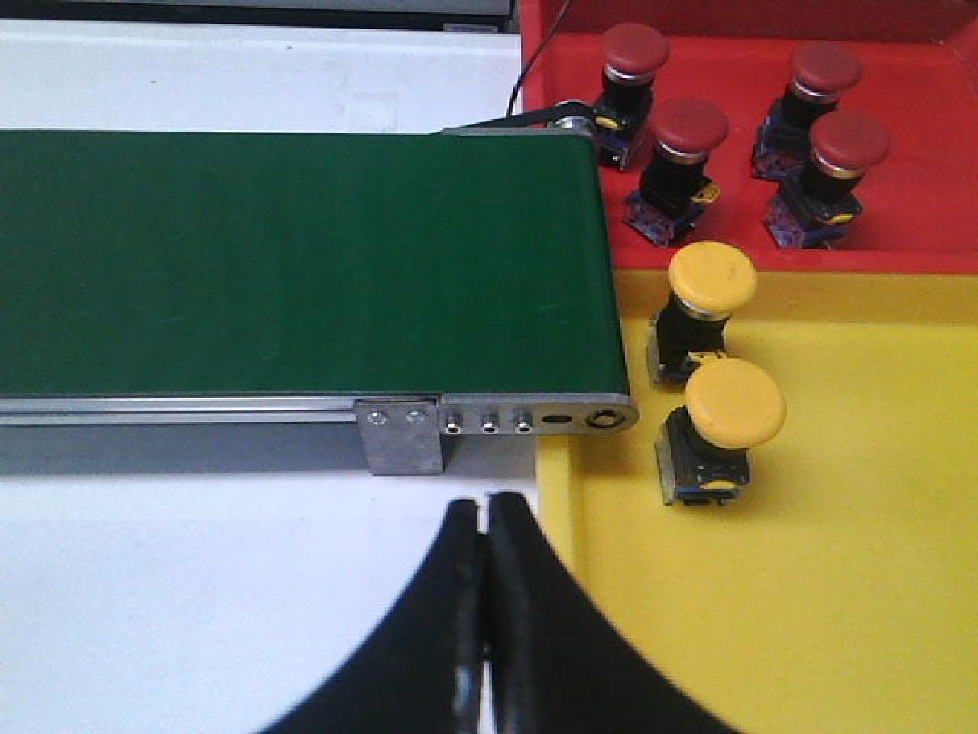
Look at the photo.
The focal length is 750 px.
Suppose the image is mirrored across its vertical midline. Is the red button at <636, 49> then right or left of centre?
left

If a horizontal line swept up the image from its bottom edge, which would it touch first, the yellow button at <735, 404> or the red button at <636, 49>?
the yellow button

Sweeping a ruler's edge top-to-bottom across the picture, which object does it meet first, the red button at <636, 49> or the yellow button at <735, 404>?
the red button

